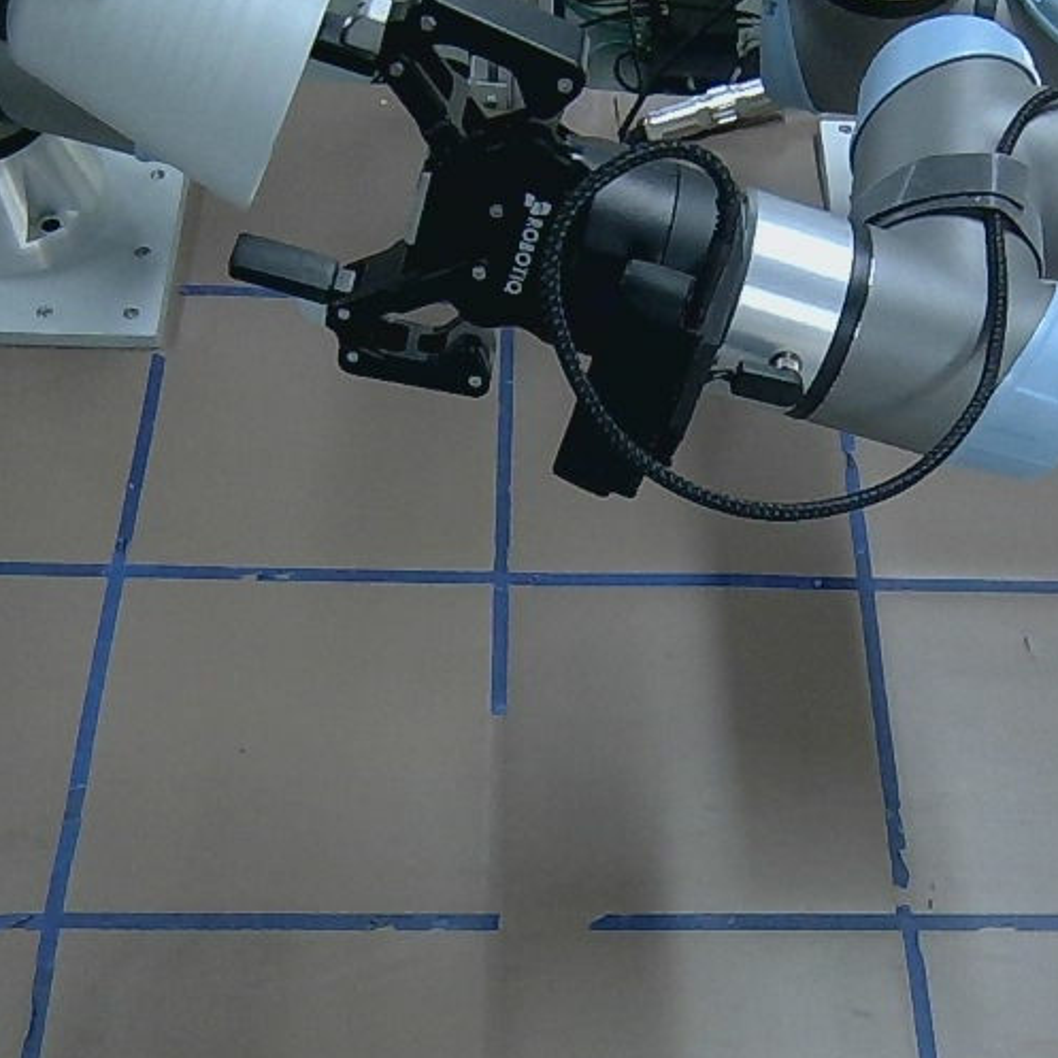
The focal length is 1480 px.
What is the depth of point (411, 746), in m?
0.91
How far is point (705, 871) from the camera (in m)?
0.87
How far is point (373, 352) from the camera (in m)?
0.57
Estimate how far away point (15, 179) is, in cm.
102.7
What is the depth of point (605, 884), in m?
0.87
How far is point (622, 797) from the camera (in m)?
0.90
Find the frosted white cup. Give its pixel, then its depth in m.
(190, 56), 0.448 m
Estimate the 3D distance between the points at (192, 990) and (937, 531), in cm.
55.9
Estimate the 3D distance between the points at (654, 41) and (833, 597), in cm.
157.4
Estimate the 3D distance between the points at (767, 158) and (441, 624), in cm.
49.9
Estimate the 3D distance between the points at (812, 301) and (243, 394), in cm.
60.8
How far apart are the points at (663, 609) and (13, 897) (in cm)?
42.6
